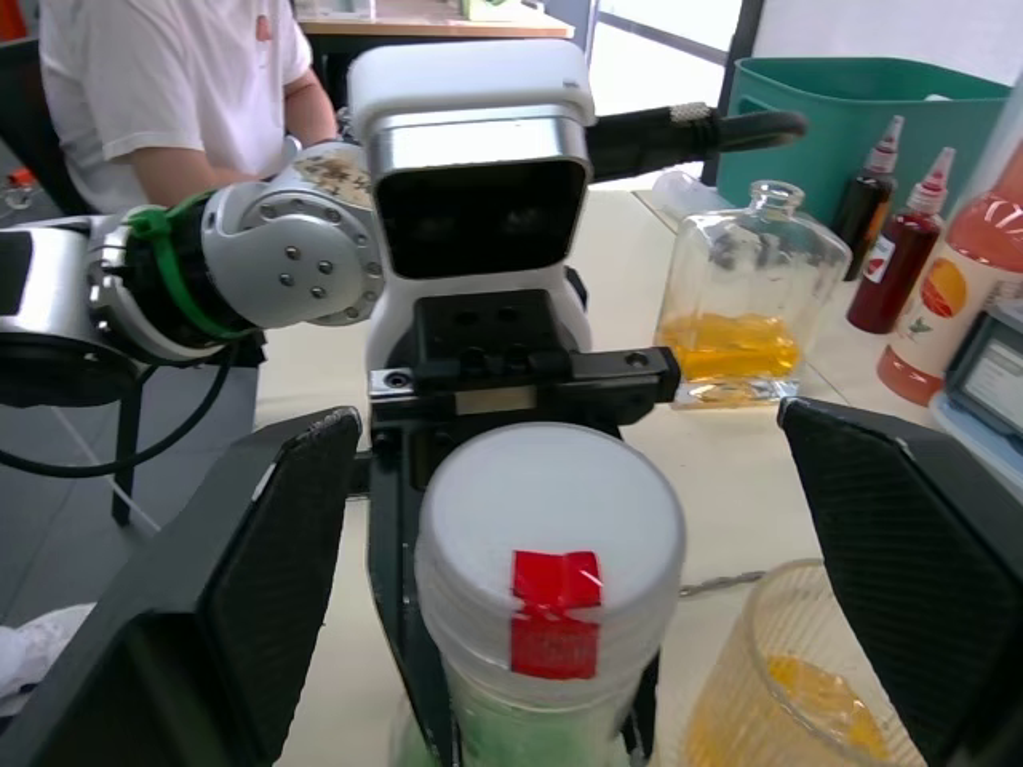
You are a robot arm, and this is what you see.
To bring the camera into contact with one of the white cap at pixel x=537, y=488 or the juice bottle at pixel x=897, y=259, which needs more travel? -> the juice bottle
After spinning the image half a turn, is the white shirt at pixel x=139, y=72 on the right-hand side? -> yes
In a camera coordinate system whose z axis points into the scene, would the white cap at pixel x=537, y=488 sit at a lower z than the juice bottle at pixel x=897, y=259? -> yes
Say someone nudges the white shirt at pixel x=139, y=72 straight toward the middle of the picture. Would it slide right or left? -> right
If the arm must stay on the far side of the juice bottle at pixel x=897, y=259 from the white cap at pixel x=537, y=488, which side of the juice bottle at pixel x=897, y=259 should it be on, left or right? -> right
Would a gripper moving from the white cap at pixel x=537, y=488 to the juice bottle at pixel x=897, y=259 need to go leftward in the frame? -> no
